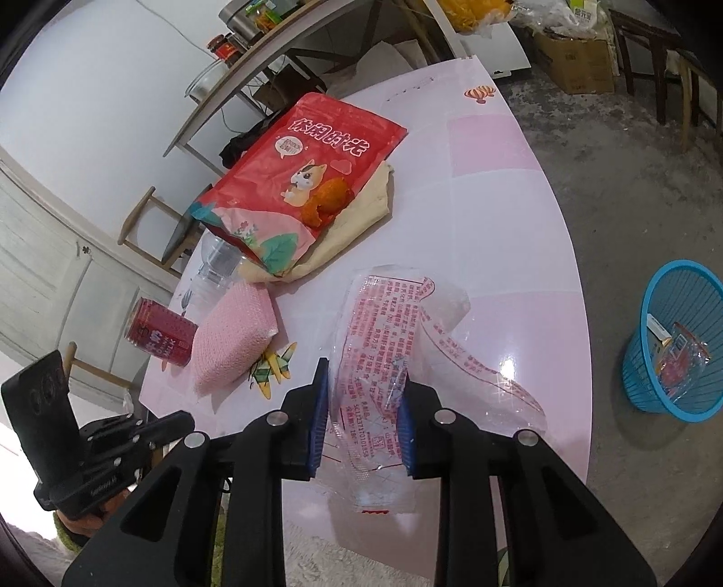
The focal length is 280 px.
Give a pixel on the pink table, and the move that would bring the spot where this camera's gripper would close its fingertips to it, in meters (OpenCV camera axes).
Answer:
[511,235], offset (0.092, -0.075, 0.019)

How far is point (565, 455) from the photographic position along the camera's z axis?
0.274 feet

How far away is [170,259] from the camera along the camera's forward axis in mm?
1155

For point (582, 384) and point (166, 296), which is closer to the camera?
point (582, 384)

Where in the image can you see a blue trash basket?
(673, 339)

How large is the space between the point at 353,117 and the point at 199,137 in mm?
1444

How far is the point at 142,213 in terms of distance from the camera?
117.2 cm

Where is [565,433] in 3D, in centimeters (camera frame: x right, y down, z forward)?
(9.4, 6.1, 8.9)

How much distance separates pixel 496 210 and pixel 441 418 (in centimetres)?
14.5

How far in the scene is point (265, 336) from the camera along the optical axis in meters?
0.206

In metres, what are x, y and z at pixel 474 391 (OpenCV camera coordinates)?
(0.056, 0.045, 0.122)

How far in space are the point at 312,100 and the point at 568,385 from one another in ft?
1.208

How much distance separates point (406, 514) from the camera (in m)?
0.108

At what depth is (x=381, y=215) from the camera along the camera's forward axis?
8.36 inches

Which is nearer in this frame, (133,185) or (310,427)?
(310,427)

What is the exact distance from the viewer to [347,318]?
12.7cm

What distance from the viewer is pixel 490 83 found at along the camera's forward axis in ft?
0.787

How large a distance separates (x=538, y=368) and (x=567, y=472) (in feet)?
0.235
